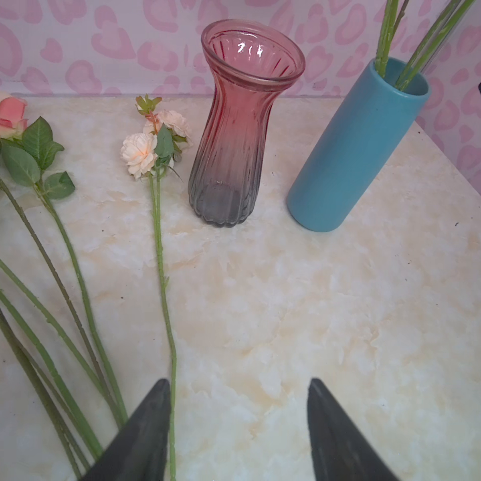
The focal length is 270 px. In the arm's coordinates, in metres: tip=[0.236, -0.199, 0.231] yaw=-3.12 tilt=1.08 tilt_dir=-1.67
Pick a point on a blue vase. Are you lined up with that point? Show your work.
Blue vase: pixel (374, 117)
Where the gripper would land if it went straight down: (188, 424)
Gap right in the picture ≈ 0.158 m
Gap up in the picture ≈ 0.248 m
Picture right, in the arm's axes = (cos(yaw), sin(yaw)) = (cos(-3.12), sin(-3.12)) = (-1.000, -0.022)
Picture up, in the arm's axes = (-sin(yaw), cos(yaw)) = (0.022, -1.000)
Move = gap right * picture right + gap up * picture up = 0.158 * (-1.000, -0.022) + 0.248 * (0.022, -1.000) = (-0.153, -0.251) m
New position = tip + move = (0.236, -0.199) + (-0.153, -0.251) = (0.083, -0.450) m
Length of the move = sqrt((-0.153)^2 + (-0.251)^2) = 0.294 m
Lined up (within 0.02 m)? 0.294 >= 0.02, so no
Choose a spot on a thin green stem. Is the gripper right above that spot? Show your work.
Thin green stem: pixel (43, 197)
Where the gripper would land if it went straight down: (188, 424)
Gap right in the picture ≈ -0.216 m
Gap up in the picture ≈ 0.242 m
Picture right, in the arm's axes = (cos(yaw), sin(yaw)) = (cos(-3.12), sin(-3.12)) = (-1.000, -0.022)
Picture up, in the arm's axes = (-sin(yaw), cos(yaw)) = (0.022, -1.000)
Move = gap right * picture right + gap up * picture up = -0.216 * (-1.000, -0.022) + 0.242 * (0.022, -1.000) = (0.221, -0.237) m
New position = tip + move = (0.236, -0.199) + (0.221, -0.237) = (0.457, -0.436) m
Length of the move = sqrt(0.221^2 + (-0.237)^2) = 0.324 m
Lined up (within 0.02 m)? 0.324 >= 0.02, so no
